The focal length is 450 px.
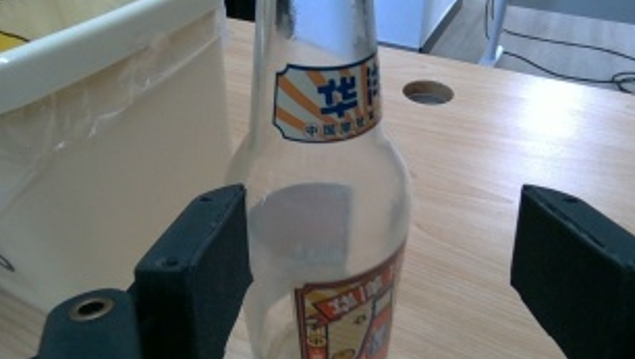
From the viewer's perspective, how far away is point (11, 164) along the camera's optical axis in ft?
0.556

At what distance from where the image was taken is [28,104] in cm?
16.5

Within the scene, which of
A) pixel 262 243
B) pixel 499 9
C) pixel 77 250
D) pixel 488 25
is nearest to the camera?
pixel 262 243

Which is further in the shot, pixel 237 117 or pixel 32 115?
pixel 237 117

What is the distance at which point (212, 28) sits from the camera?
243 millimetres

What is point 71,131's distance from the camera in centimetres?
18.4

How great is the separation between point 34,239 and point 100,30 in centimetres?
9.5

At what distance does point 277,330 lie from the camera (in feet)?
0.510

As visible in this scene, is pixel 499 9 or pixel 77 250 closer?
pixel 77 250

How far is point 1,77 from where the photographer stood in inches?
6.08

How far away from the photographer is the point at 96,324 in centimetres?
6.3

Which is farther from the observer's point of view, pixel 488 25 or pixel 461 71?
pixel 488 25

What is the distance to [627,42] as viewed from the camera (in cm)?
204.4

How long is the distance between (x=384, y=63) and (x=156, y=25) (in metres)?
0.334

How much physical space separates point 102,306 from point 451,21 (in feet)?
8.051

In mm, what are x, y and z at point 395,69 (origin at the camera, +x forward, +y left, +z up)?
(485, -84, 118)

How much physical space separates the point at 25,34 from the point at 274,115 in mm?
266

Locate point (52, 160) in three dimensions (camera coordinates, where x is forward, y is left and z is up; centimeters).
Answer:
(18.1, 10.3, 0.7)

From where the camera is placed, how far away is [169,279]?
69 millimetres

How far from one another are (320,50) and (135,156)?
0.463 feet

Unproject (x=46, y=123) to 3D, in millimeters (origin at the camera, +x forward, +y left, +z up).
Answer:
(174, 101, 21)

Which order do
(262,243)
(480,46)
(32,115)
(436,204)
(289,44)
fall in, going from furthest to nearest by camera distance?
(480,46)
(436,204)
(32,115)
(262,243)
(289,44)
